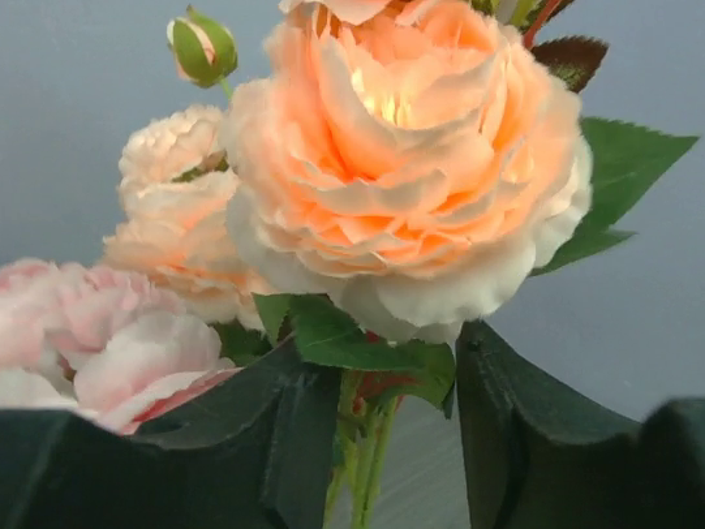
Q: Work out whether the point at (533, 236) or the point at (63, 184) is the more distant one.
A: the point at (63, 184)
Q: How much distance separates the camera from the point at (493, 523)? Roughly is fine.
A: about 0.09 m
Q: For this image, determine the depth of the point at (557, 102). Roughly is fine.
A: about 0.09 m
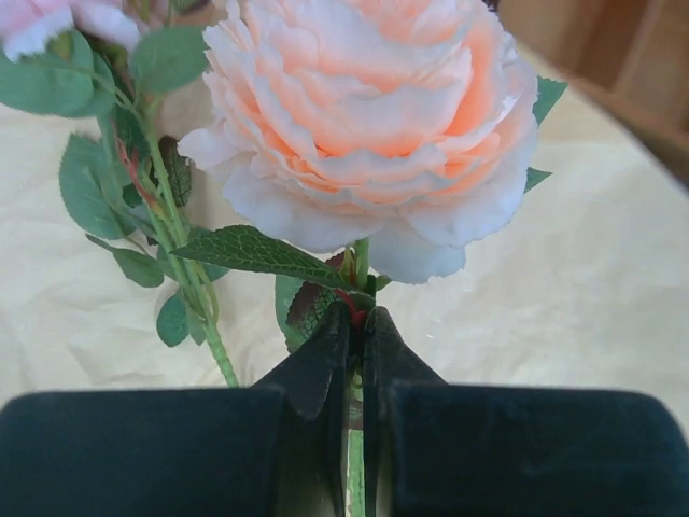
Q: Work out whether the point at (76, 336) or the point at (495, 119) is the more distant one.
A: the point at (76, 336)
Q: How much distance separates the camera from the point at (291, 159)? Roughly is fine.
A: about 0.09 m
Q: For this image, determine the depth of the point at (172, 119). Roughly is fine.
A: about 0.24 m
